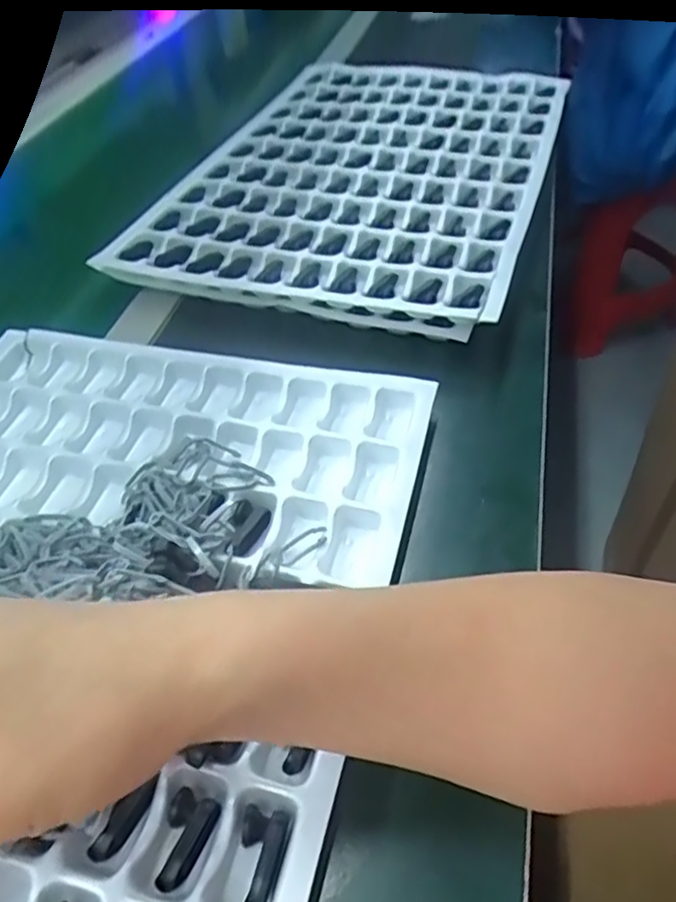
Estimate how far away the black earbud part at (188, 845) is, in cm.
27.2
